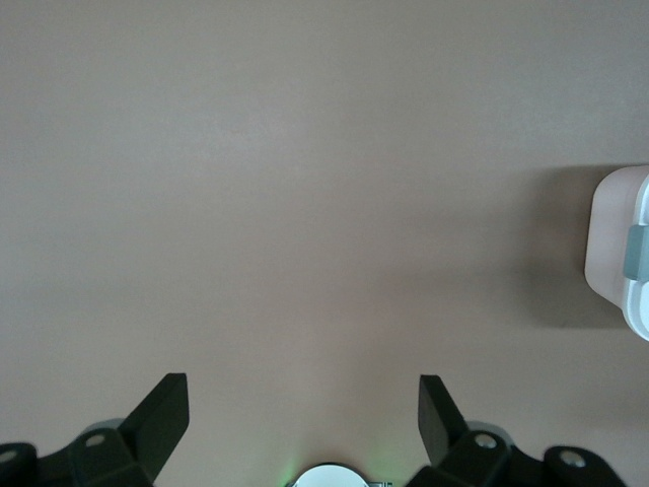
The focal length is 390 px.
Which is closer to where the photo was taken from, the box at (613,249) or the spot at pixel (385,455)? The box at (613,249)
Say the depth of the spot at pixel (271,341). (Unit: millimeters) 664 mm
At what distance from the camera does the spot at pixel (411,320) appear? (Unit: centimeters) 64.3 cm
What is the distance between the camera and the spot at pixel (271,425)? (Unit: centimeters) 69.6 cm
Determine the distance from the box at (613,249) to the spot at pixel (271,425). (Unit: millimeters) 600 mm
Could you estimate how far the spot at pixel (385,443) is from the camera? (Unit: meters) 0.691 m
